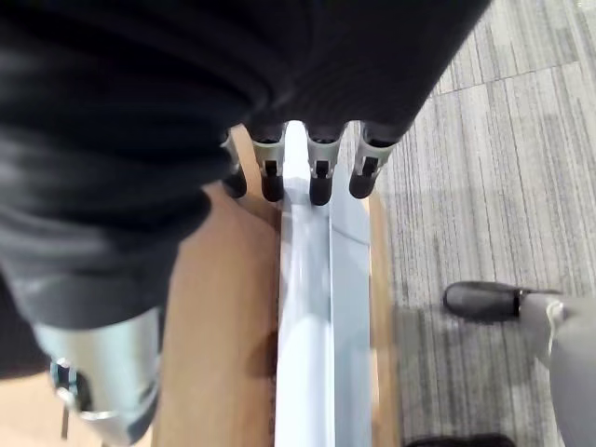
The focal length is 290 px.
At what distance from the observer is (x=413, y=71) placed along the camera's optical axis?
0.069 meters

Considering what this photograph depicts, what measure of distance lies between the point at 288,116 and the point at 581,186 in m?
0.654

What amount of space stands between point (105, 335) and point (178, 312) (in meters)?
0.059

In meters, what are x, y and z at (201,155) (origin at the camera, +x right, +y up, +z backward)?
(-0.018, 0.018, -0.064)

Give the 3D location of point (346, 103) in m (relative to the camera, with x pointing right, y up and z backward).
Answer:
(0.017, 0.036, -0.080)

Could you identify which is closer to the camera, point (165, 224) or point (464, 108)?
point (165, 224)

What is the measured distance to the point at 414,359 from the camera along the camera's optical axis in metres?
0.545

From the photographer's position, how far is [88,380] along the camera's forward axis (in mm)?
64

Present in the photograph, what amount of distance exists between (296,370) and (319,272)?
0.170 ft

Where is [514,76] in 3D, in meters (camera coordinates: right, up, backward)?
(0.438, 0.306, -0.563)

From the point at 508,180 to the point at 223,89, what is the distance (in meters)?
0.646

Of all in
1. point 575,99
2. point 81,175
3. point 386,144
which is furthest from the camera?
point 575,99

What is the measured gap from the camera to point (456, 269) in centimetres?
54.6

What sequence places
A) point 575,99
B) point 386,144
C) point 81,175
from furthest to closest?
point 575,99 → point 386,144 → point 81,175

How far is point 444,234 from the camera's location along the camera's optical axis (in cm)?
56.5

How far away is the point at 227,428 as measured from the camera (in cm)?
13.0

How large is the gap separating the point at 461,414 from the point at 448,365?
0.255 ft

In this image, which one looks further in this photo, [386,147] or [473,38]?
[473,38]

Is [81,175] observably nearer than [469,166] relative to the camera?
Yes

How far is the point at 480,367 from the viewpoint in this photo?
1.643ft

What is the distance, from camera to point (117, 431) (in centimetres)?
7.7

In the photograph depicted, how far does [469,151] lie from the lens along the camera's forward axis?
575 mm

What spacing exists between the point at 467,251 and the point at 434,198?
11.6 centimetres
